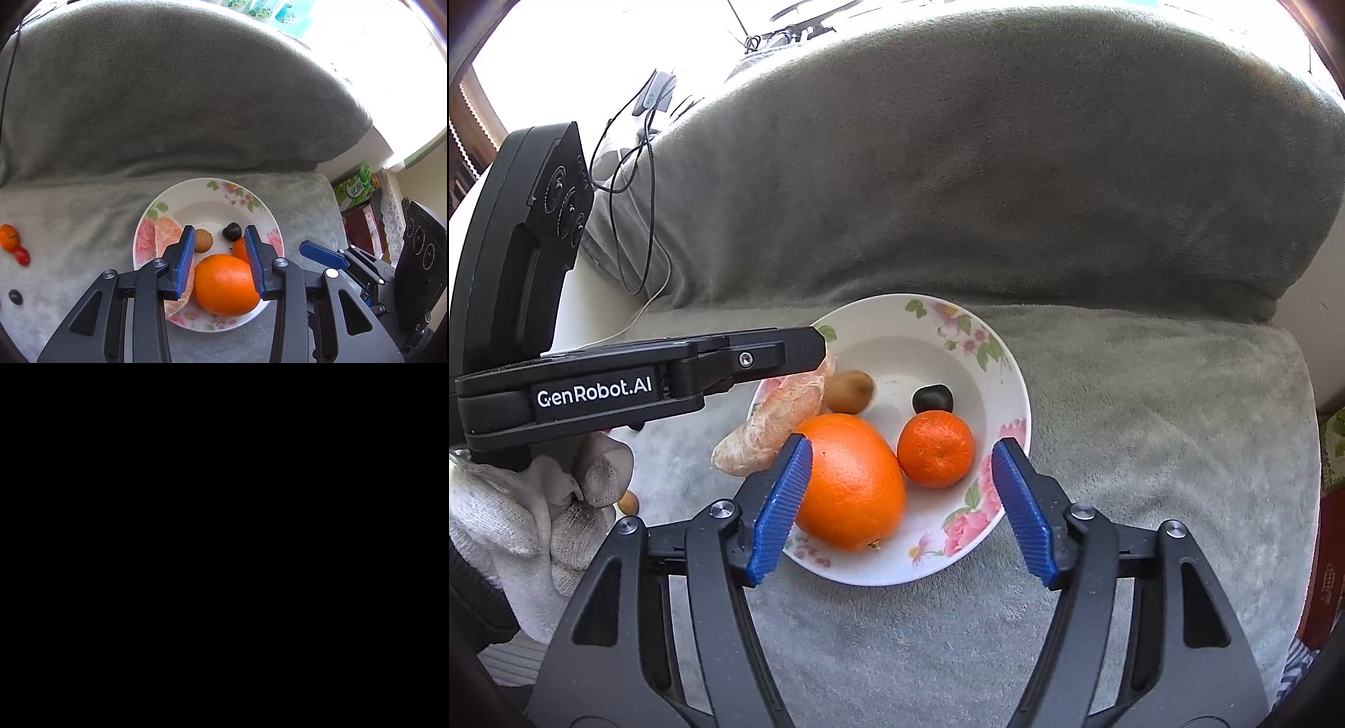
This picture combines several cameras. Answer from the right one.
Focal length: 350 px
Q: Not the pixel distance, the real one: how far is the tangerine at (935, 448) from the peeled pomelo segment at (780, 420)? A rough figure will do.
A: 0.09 metres.
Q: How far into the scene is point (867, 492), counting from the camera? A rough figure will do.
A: 0.14 metres.
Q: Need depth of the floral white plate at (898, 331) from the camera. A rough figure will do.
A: 0.23 metres.
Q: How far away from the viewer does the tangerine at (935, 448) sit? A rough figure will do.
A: 0.16 metres.
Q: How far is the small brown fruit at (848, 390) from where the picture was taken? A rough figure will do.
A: 0.20 metres.
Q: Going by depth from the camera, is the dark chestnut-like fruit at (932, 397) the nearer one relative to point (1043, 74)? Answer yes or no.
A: No.
